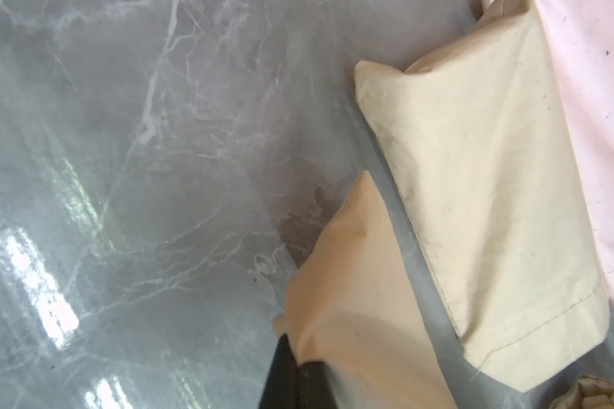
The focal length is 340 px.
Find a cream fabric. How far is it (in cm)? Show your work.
Location: (464, 118)
Edges: (414, 228), (574, 160)
Span in pixels = √((574 - 414)² + (228 - 160)²) = 174 px
Physical span ≈ 7.1 cm
Depth = focal length · physical span / span in pixels = 340 · 7.1 / 174 = 13.9 cm
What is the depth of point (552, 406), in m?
0.187
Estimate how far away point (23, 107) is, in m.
0.118
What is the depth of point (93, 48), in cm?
12.5
